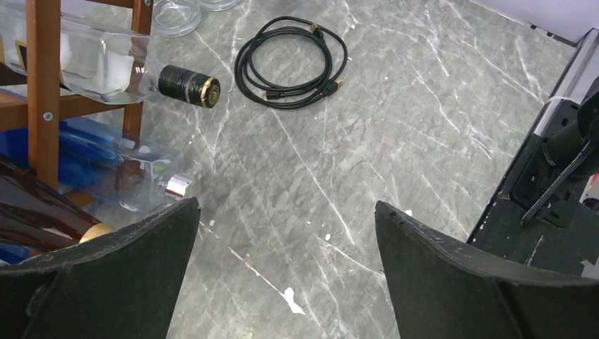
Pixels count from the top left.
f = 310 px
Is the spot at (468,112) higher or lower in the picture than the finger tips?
higher

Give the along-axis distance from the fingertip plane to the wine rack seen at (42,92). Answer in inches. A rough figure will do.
about 5 in

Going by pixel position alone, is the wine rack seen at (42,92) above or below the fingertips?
above

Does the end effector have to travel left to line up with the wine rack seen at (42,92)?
yes

